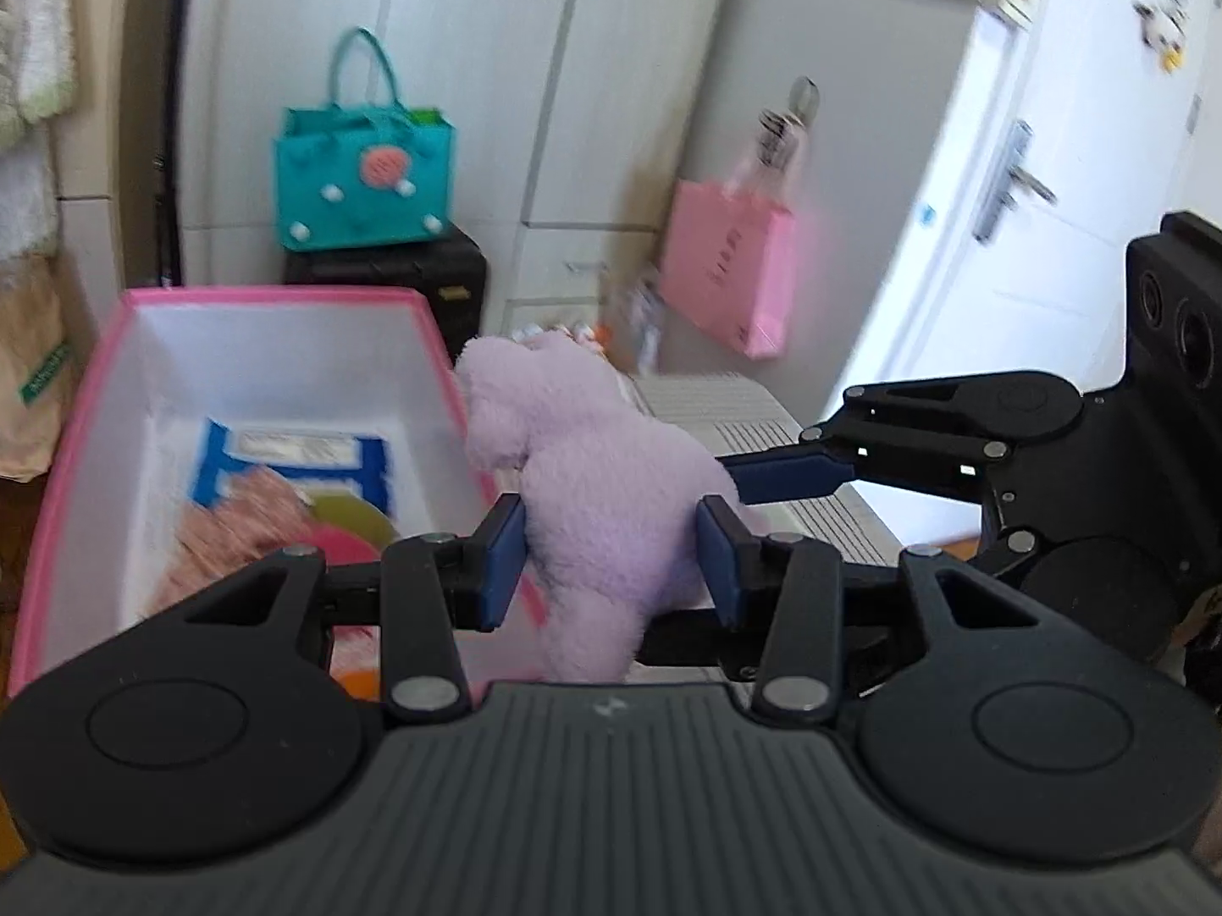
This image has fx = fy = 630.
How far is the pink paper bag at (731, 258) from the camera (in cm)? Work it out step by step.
True size ≈ 33.6 cm
Edge pixels: (716, 338), (751, 157)
Apparent size = √((751 - 716)² + (338 - 157)²) = 184 px
Distance = focal length × true size / apparent size = 630 × 33.6 / 184 = 115.0 cm
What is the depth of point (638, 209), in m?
1.362
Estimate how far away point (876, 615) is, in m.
0.087
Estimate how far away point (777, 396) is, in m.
1.090
